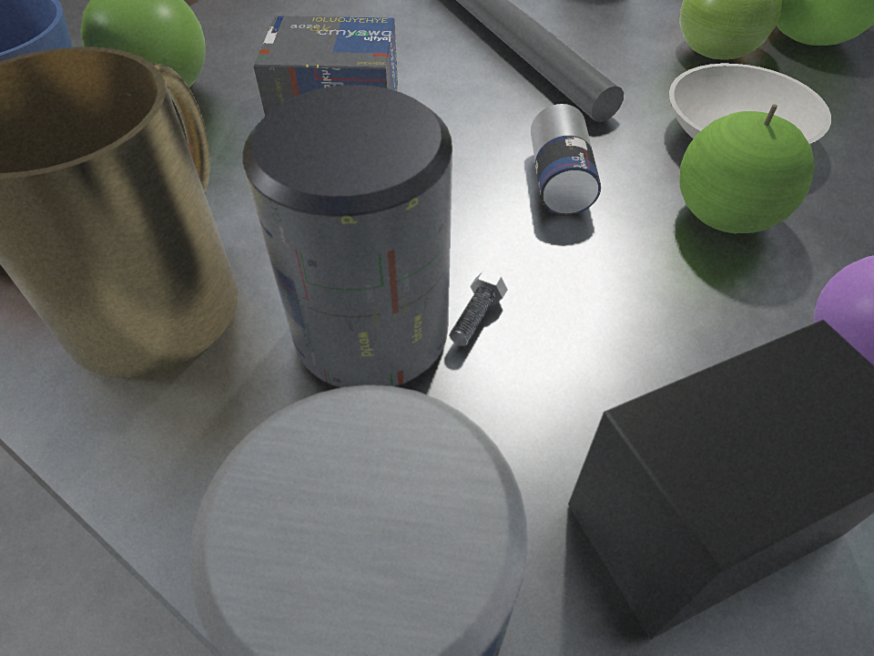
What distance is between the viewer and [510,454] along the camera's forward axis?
0.267m

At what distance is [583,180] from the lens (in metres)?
0.343

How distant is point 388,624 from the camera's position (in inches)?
4.37

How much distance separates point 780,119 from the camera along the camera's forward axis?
0.321m

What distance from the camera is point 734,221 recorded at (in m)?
0.327

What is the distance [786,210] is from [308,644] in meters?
0.310

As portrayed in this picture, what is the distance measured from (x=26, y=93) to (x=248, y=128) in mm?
165

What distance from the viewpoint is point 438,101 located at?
17.17 inches

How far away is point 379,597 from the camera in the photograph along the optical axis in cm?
11.4

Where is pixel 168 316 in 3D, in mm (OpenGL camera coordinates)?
(-115, 5, -274)

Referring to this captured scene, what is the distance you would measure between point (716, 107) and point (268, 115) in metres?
0.320

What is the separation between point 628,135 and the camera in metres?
0.411

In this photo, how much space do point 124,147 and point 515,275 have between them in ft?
0.624

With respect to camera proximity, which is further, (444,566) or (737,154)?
(737,154)

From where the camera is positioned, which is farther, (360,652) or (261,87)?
(261,87)

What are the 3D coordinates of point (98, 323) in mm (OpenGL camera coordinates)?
(-139, 2, -262)

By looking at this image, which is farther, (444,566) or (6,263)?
(6,263)

